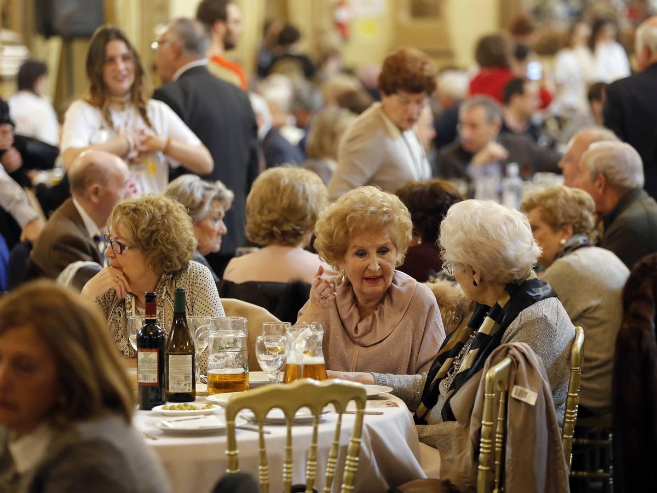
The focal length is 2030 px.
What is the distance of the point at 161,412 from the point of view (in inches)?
193

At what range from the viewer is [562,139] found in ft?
52.6

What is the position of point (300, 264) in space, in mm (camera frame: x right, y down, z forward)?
(-100, 66, 7348)

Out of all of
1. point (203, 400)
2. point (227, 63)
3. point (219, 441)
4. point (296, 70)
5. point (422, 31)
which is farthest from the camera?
point (422, 31)

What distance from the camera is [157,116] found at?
9.07 meters

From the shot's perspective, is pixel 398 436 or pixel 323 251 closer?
pixel 398 436

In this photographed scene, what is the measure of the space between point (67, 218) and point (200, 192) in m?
0.55

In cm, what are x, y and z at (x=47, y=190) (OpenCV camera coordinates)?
(-129, -26, 933)

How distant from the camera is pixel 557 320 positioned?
5.44m

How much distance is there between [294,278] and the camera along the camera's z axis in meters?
7.08

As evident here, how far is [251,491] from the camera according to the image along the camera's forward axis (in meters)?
3.58

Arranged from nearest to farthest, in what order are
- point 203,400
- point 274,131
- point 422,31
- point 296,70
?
point 203,400 < point 274,131 < point 296,70 < point 422,31

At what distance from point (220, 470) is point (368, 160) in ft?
16.6

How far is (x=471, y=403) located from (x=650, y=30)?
645 cm

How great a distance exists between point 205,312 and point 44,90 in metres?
9.36

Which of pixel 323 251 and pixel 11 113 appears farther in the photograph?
pixel 11 113

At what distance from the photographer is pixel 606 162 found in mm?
8761

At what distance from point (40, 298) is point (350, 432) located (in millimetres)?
1695

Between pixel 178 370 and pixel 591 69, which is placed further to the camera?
pixel 591 69

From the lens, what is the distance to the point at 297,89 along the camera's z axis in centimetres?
1820

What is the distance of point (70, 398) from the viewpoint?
10.1ft

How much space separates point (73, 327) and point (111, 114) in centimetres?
586

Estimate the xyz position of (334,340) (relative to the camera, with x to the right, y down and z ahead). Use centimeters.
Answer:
(2, 28, 611)
